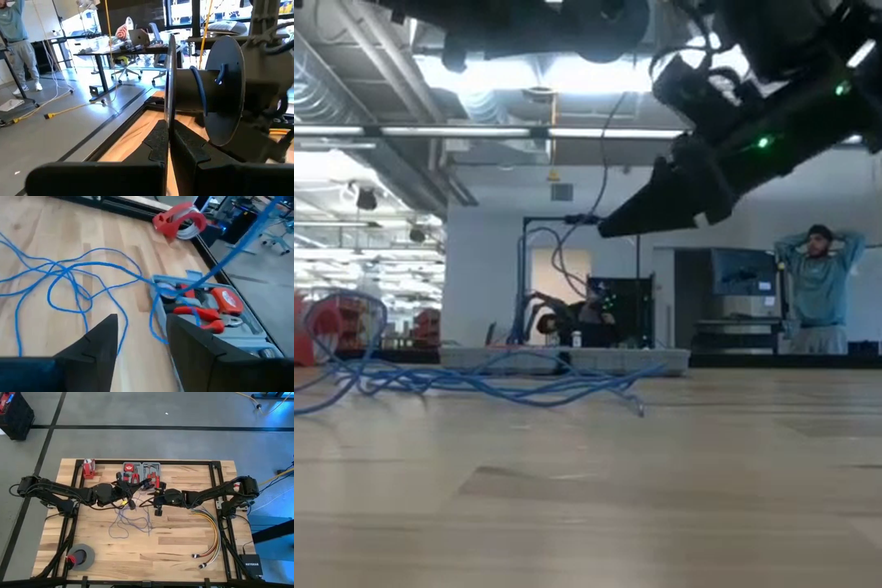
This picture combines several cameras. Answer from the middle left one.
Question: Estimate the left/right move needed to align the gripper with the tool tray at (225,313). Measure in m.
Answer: Right by 0.171 meters.

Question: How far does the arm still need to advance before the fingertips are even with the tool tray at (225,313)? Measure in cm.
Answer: Approx. 18.9 centimeters.

